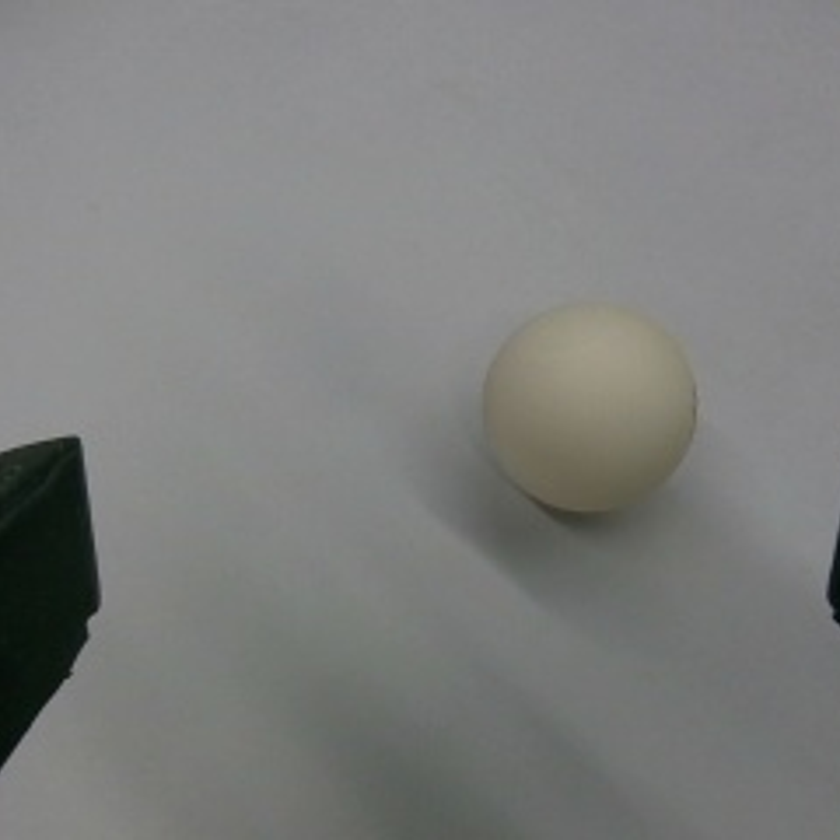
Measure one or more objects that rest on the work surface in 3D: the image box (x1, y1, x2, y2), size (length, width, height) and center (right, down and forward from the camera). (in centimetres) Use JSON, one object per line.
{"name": "white ball", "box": [483, 304, 696, 514], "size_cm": [3.5, 3.0, 3.6], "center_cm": [3.0, 0.2, 14.5]}

